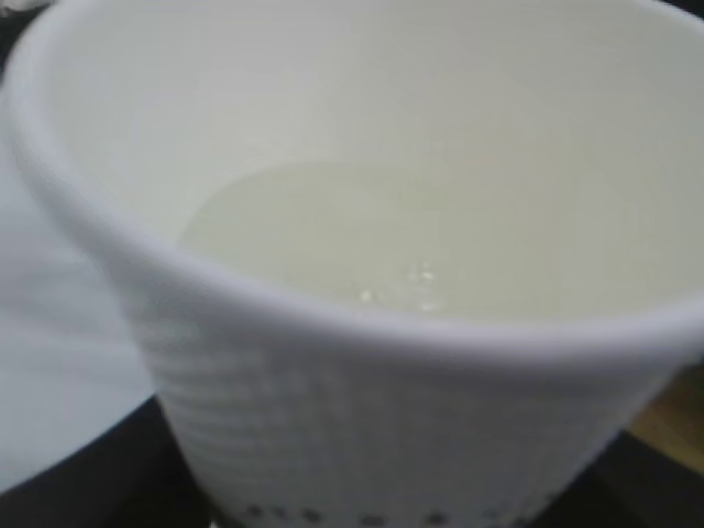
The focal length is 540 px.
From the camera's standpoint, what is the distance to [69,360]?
22.3 cm

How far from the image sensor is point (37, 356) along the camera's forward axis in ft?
0.709

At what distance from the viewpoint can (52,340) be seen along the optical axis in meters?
0.221

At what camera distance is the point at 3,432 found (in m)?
0.194

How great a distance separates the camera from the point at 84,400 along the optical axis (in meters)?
0.210

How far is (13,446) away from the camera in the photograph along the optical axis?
191 mm

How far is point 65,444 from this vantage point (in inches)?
7.67

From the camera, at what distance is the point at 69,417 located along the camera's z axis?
203mm

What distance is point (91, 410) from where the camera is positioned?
0.679 feet
